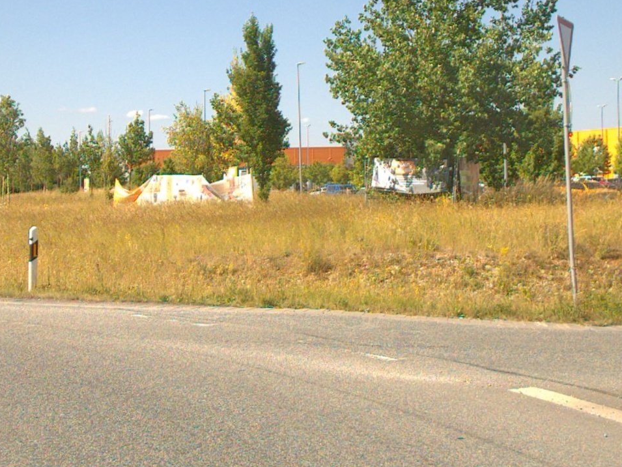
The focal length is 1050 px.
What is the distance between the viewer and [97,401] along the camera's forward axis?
7.40 metres

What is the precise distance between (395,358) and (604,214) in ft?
34.1

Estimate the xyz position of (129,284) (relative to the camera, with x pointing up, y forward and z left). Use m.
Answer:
(-0.71, 15.28, 2.64)

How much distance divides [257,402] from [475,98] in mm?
22984

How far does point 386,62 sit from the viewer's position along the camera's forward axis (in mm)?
27988

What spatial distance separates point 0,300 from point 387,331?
622cm

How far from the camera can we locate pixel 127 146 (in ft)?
189

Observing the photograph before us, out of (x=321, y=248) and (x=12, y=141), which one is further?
(x=12, y=141)

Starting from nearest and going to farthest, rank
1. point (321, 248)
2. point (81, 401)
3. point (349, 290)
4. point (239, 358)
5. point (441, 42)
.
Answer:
point (81, 401)
point (239, 358)
point (349, 290)
point (321, 248)
point (441, 42)

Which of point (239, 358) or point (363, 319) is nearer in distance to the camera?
point (239, 358)

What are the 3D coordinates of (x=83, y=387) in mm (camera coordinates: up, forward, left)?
(-1108, 7902, 1720)

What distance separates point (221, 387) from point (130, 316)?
466 cm

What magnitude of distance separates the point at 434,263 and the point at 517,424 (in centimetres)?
1040

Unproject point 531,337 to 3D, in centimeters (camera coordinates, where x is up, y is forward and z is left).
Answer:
(-101, 1106, -225)

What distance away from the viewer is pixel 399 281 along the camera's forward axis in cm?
1663

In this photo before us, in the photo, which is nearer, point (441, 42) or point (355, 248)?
point (355, 248)

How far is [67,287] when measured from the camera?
49.6 feet

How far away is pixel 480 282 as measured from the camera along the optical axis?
1659 cm

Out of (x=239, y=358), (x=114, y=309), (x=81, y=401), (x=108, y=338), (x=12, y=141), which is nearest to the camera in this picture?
(x=81, y=401)

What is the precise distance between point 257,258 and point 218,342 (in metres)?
8.05

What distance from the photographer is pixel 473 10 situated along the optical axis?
31169 millimetres

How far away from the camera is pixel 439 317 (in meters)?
12.6

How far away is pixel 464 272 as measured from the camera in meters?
16.8
